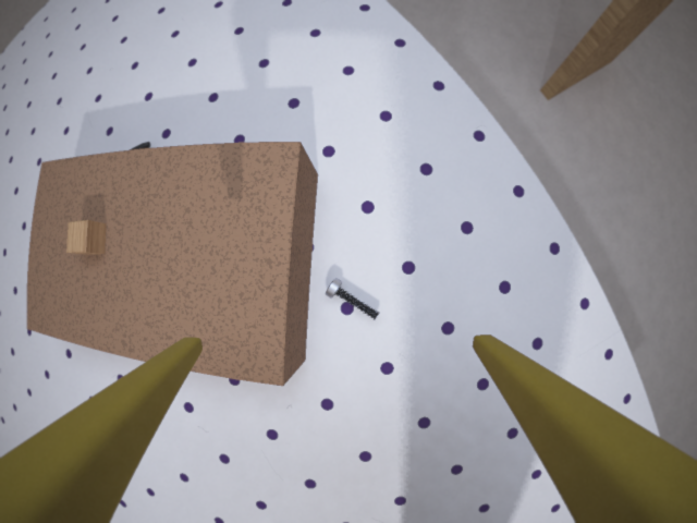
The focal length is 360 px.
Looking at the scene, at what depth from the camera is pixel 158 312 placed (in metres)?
0.205

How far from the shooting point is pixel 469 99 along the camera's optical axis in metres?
0.270

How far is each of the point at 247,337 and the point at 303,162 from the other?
111 mm

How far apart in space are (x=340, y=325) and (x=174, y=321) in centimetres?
12.1

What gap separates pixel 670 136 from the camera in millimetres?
1126

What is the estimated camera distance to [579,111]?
3.833 ft

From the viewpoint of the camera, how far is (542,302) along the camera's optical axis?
0.257 m

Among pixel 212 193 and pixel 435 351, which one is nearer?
pixel 212 193

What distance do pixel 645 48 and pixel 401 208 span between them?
2.020 meters

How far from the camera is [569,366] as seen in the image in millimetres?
252

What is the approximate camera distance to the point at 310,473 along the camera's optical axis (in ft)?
0.863

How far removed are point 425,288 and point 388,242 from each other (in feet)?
0.146

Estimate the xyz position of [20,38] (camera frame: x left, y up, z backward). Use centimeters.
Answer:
(54.3, 36.8, -32.8)

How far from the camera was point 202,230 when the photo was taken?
20.5 cm

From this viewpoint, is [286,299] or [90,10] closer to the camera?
[286,299]

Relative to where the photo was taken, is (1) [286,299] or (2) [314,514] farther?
(2) [314,514]

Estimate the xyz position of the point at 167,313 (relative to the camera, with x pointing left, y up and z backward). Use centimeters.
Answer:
(11.4, -3.3, -20.5)
